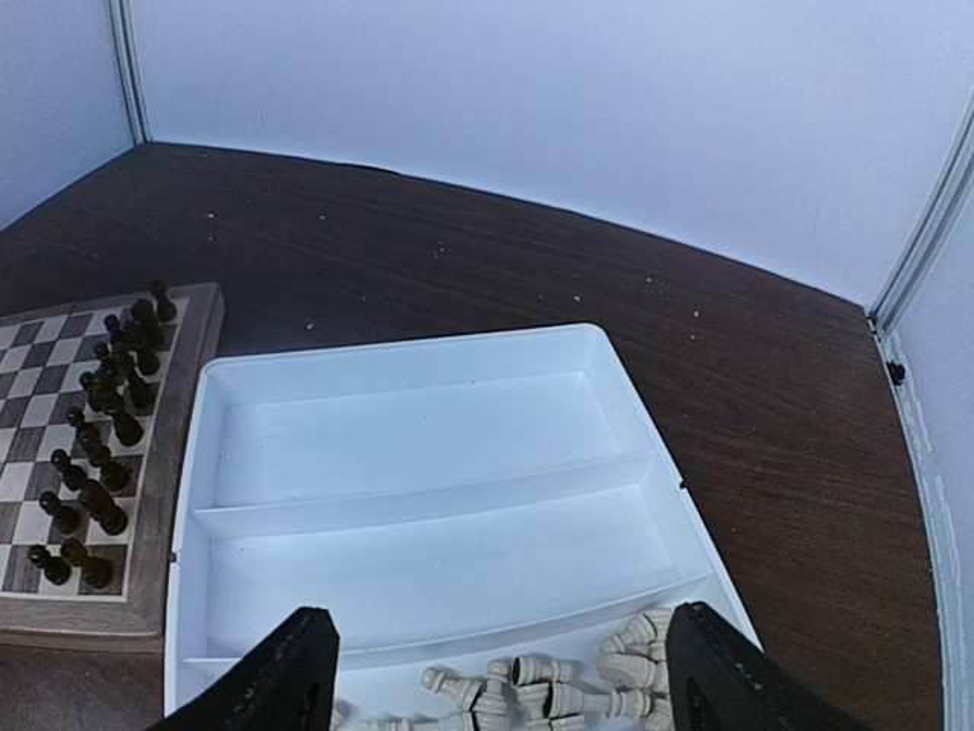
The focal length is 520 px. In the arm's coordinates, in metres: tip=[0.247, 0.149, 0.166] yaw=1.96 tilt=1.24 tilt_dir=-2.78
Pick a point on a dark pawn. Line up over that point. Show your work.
Dark pawn: pixel (96, 570)
Where the gripper would land: (477, 728)
Error right in the image ≈ -0.200 m
Error up in the image ≈ 0.042 m
Image right, in the arm's axes = (cos(yaw), sin(yaw)) = (cos(1.96), sin(1.96)) = (-0.379, 0.925)
Image up, in the arm's axes = (-sin(yaw), cos(yaw)) = (-0.925, -0.379)
Move = error right × image right + error up × image up = -0.200 × (-0.379, 0.925) + 0.042 × (-0.925, -0.379) = (0.037, -0.201) m
Goal = tip + move = (0.247, 0.149) + (0.037, -0.201) = (0.284, -0.052) m
Length of the move = √(0.037² + (-0.201)²) = 0.204 m
Lined up before moving (within 0.02 m)? 0.204 ≥ 0.02, so no
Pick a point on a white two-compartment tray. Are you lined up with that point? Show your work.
White two-compartment tray: pixel (472, 495)
Where the gripper would land: (477, 728)
Error right in the image ≈ -0.004 m
Error up in the image ≈ 0.126 m
Image right, in the arm's axes = (cos(yaw), sin(yaw)) = (cos(1.96), sin(1.96)) = (-0.379, 0.925)
Image up, in the arm's axes = (-sin(yaw), cos(yaw)) = (-0.925, -0.379)
Move = error right × image right + error up × image up = -0.004 × (-0.379, 0.925) + 0.126 × (-0.925, -0.379) = (-0.115, -0.051) m
Goal = tip + move = (0.247, 0.149) + (-0.115, -0.051) = (0.132, 0.098) m
Length of the move = √((-0.115)² + (-0.051)²) = 0.126 m
Lined up (within 0.02 m)? 0.126 ≥ 0.02, so no
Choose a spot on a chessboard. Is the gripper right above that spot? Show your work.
Chessboard: pixel (49, 343)
Where the gripper would land: (477, 728)
Error right in the image ≈ -0.358 m
Error up in the image ≈ 0.212 m
Image right, in the arm's axes = (cos(yaw), sin(yaw)) = (cos(1.96), sin(1.96)) = (-0.379, 0.925)
Image up, in the arm's axes = (-sin(yaw), cos(yaw)) = (-0.925, -0.379)
Move = error right × image right + error up × image up = -0.358 × (-0.379, 0.925) + 0.212 × (-0.925, -0.379) = (-0.060, -0.411) m
Goal = tip + move = (0.247, 0.149) + (-0.060, -0.411) = (0.187, -0.262) m
Length of the move = √((-0.060)² + (-0.411)²) = 0.415 m
Lined up (within 0.02 m)? 0.415 ≥ 0.02, so no
